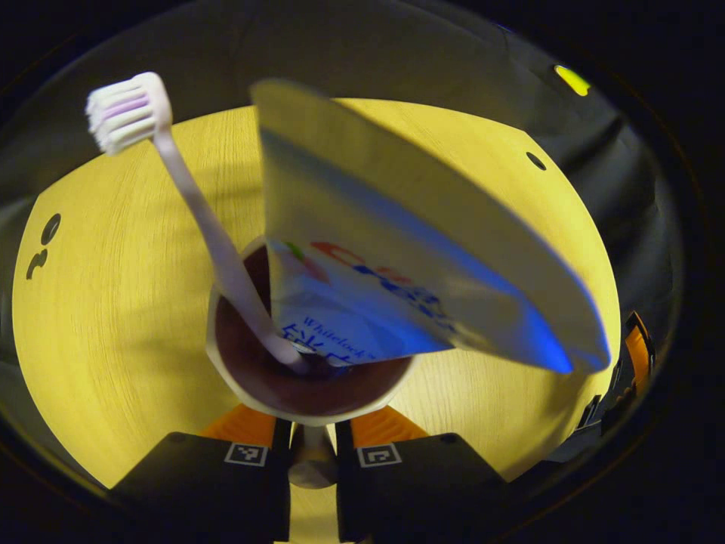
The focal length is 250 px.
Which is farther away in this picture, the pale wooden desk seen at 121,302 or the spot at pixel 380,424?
The pale wooden desk seen at 121,302.

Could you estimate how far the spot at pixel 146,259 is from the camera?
Roughly 14 centimetres.

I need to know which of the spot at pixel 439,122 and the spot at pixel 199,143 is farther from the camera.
The spot at pixel 439,122.

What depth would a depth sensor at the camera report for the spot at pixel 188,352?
Roughly 13 centimetres.

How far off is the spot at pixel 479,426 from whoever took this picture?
Roughly 17 centimetres.

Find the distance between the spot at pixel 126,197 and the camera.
Roughly 15 centimetres.

